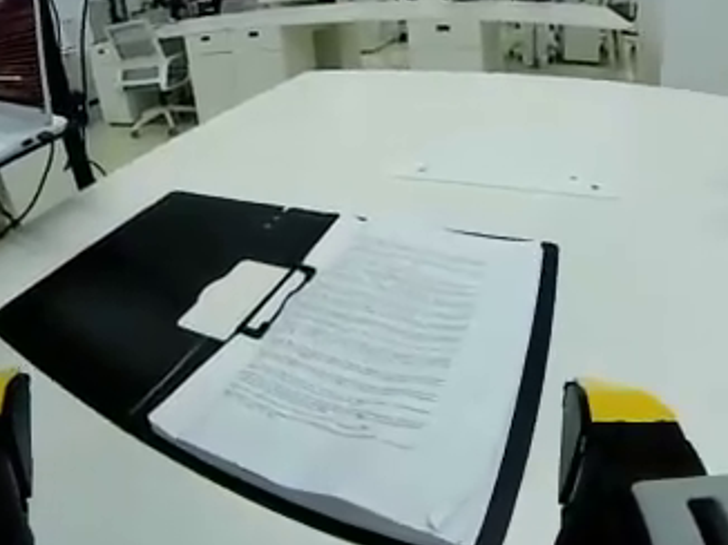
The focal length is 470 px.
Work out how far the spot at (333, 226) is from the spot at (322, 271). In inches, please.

~3 in

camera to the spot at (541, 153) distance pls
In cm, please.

~62 cm

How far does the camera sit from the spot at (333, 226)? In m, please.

~0.48 m

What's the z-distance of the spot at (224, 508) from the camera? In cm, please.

~24 cm

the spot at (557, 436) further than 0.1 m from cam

yes

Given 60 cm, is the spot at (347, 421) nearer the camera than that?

yes

